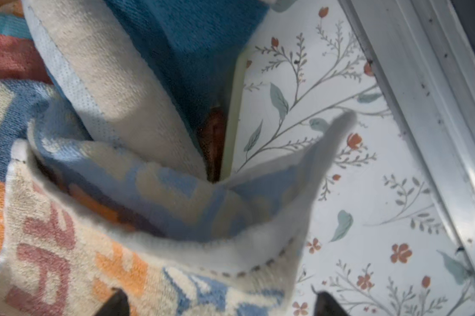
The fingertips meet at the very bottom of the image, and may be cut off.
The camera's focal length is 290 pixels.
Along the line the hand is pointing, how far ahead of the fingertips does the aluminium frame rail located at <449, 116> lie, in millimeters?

Approx. 164 millimeters.

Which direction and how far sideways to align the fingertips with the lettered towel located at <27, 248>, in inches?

Left by 5 inches.

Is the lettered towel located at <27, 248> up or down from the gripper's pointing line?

Down.

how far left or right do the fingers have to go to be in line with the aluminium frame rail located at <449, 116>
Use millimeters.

Right by 195 millimeters.

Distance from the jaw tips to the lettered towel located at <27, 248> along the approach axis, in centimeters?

Approx. 7 centimeters.

